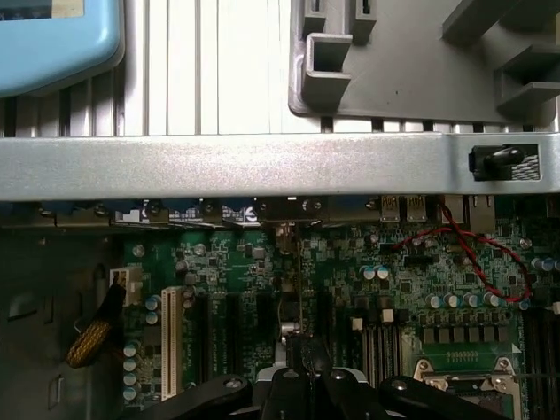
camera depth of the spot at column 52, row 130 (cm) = 25.8
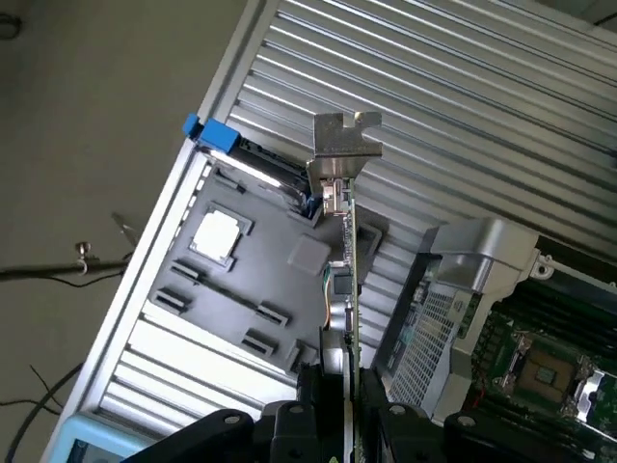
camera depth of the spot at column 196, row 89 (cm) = 132.2
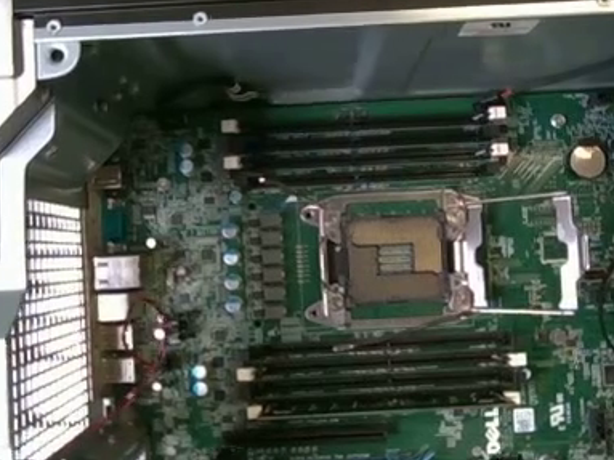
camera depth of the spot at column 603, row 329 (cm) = 35.0
